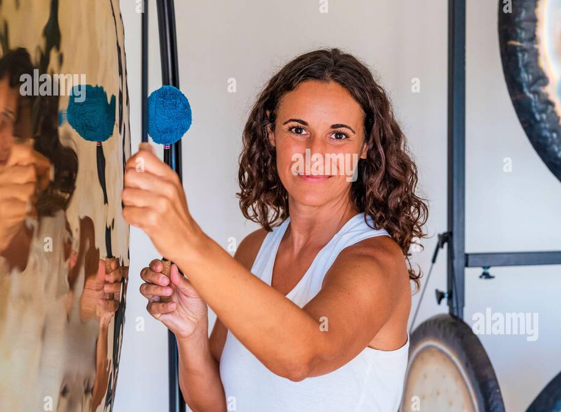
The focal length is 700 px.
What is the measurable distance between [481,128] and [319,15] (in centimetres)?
56

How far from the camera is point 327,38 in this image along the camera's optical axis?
187 cm

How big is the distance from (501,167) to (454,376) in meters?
0.76

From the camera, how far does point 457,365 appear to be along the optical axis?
4.68ft

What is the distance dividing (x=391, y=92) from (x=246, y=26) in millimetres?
425

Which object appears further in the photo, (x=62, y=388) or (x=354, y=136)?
(x=354, y=136)

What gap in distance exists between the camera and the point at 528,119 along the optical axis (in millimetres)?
1468

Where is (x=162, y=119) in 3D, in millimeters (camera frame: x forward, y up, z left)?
(741, 91, 123)

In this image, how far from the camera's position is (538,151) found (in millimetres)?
1504

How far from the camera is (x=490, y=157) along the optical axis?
6.47ft

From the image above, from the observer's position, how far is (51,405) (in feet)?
2.67

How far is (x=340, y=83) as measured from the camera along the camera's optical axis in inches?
44.4

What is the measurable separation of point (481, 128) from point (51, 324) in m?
1.47

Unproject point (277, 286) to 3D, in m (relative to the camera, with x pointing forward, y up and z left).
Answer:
(1.15, -0.13, 0.01)

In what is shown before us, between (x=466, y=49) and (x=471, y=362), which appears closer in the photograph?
(x=471, y=362)

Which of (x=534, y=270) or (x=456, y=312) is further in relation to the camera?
(x=534, y=270)

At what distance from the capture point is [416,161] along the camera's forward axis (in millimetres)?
1922

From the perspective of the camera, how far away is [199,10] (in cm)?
184

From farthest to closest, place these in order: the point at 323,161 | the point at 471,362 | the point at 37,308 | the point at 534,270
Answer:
the point at 534,270 → the point at 471,362 → the point at 323,161 → the point at 37,308

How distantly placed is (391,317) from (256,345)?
0.34 metres

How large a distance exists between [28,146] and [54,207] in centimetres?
9

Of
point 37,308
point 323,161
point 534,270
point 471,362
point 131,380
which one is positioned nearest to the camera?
point 37,308

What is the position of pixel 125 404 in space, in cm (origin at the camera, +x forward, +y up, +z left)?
(168, -47, 36)
